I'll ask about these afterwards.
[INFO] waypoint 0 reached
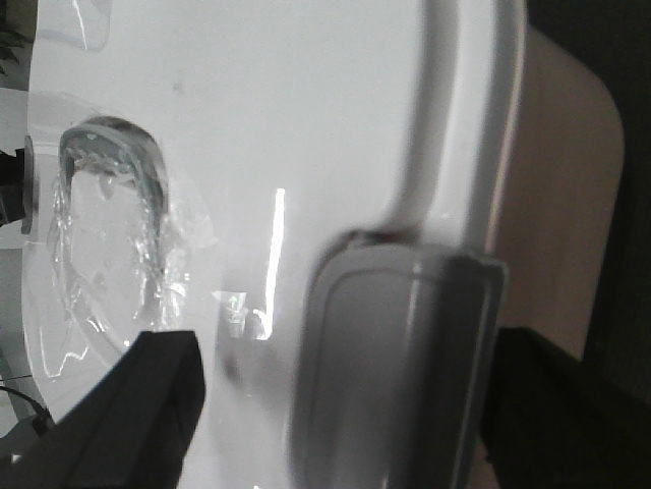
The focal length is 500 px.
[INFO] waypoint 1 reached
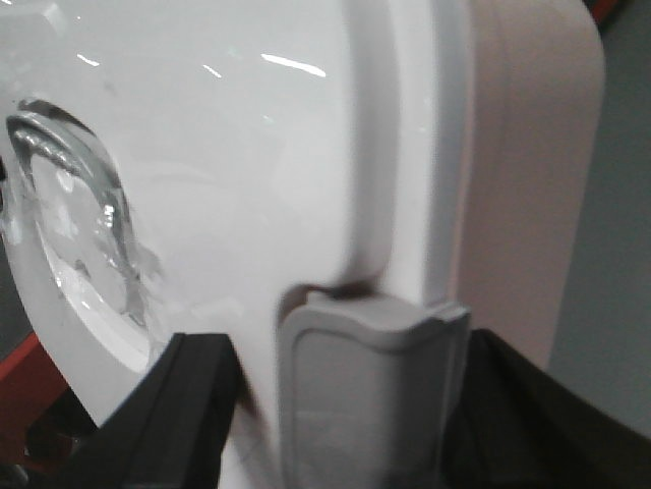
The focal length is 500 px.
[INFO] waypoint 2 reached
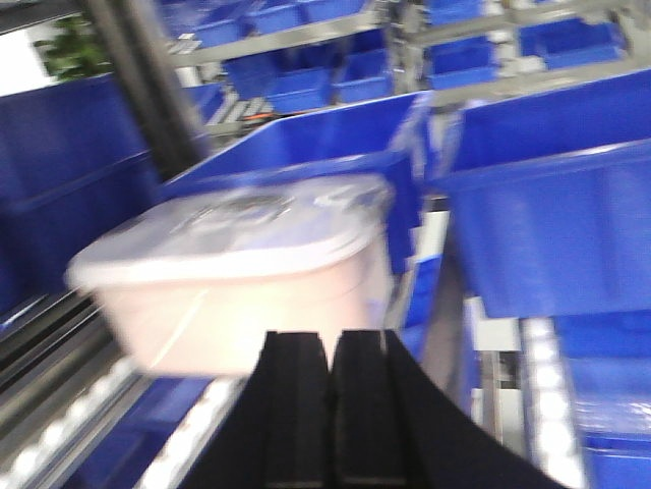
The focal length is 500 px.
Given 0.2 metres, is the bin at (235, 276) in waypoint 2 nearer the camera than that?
No
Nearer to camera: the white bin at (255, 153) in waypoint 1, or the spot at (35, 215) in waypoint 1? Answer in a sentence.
Of the white bin at (255, 153) in waypoint 1 and the spot at (35, 215) in waypoint 1, the shallower in depth is the white bin at (255, 153) in waypoint 1.
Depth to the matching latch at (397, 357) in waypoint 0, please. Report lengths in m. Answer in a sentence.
By my estimate, the matching latch at (397, 357) in waypoint 0 is 0.084 metres from the camera.
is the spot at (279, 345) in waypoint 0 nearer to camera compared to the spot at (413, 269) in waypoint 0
No
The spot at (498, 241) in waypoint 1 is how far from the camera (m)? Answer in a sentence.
The depth of the spot at (498, 241) in waypoint 1 is 0.098 metres.
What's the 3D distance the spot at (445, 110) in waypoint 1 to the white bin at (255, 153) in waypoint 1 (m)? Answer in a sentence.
The actual distance between the spot at (445, 110) in waypoint 1 and the white bin at (255, 153) in waypoint 1 is close to 0.035 metres.
